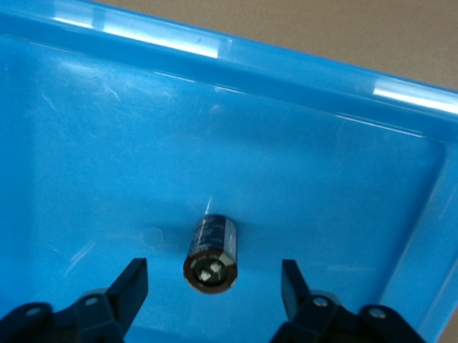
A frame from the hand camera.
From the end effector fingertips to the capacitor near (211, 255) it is 26 millimeters.
